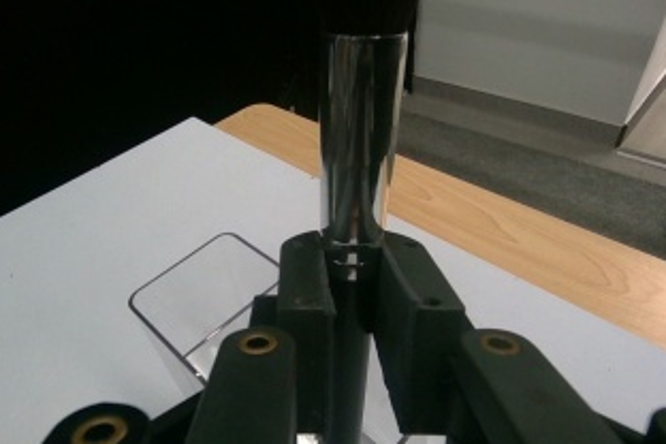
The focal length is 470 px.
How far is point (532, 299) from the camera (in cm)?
30.6
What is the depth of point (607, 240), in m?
0.365
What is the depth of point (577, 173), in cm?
145.5
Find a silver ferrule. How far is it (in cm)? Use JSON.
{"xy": [363, 58], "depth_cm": 7.4}
